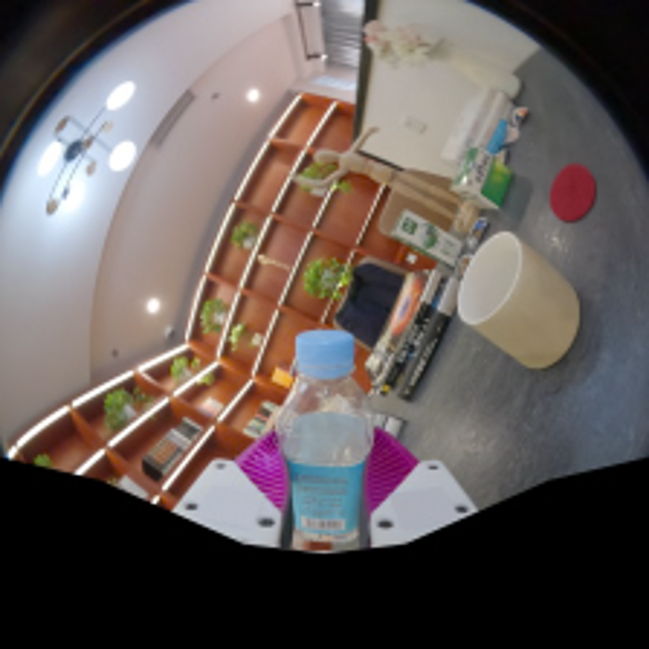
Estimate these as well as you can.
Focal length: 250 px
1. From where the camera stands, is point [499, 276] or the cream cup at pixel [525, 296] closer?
The cream cup at pixel [525, 296]
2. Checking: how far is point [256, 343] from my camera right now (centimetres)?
254.6 centimetres
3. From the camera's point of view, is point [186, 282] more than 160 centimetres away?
Yes
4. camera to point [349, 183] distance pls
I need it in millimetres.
2263 millimetres
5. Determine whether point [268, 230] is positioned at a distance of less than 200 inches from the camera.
Yes
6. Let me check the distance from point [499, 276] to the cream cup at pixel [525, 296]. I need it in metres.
0.064 metres
